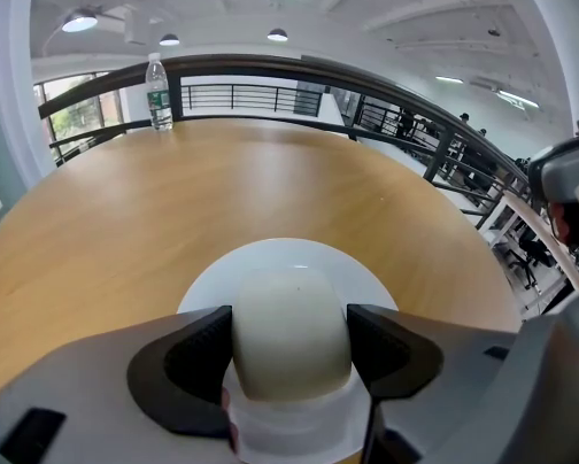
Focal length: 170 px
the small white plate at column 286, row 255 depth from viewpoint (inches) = 5.7
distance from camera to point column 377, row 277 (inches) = 5.7
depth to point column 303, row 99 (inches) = 196.5
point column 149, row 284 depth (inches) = 4.4
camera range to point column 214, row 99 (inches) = 183.8
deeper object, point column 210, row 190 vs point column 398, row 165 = point column 398, row 165
